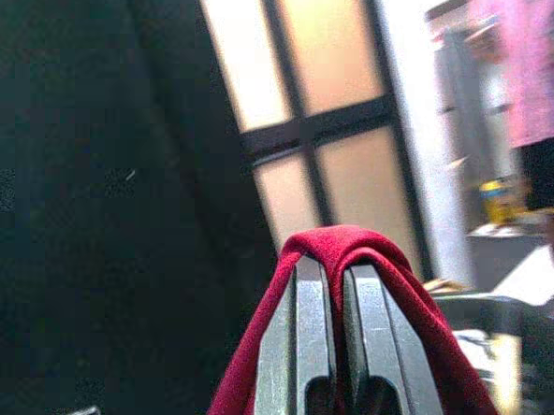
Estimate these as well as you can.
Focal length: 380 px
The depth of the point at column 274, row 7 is ninety-two centimetres.
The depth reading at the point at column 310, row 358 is seven centimetres.
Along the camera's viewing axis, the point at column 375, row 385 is seven centimetres out.
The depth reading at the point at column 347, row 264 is nine centimetres.
